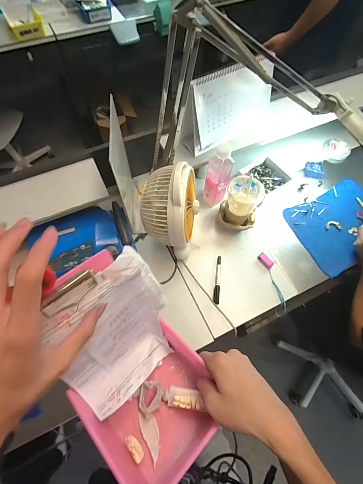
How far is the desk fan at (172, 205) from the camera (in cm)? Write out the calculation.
Opposite edges: (179, 161), (179, 260)
Physical span ≈ 26.0 cm
Span in pixels = 260 − 161 = 99 px
Focal length ≈ 250 px
Distance = focal length × physical span ÷ span in pixels = 250 × 26.0 ÷ 99 = 65.7 cm
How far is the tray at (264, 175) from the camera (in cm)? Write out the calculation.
Opposite edges: (239, 172), (291, 178)
Physical span ≈ 17.9 cm
Span in pixels = √((291 − 239)² + (178 − 172)²) = 52 px
Distance = focal length × physical span ÷ span in pixels = 250 × 17.9 ÷ 52 = 86.1 cm
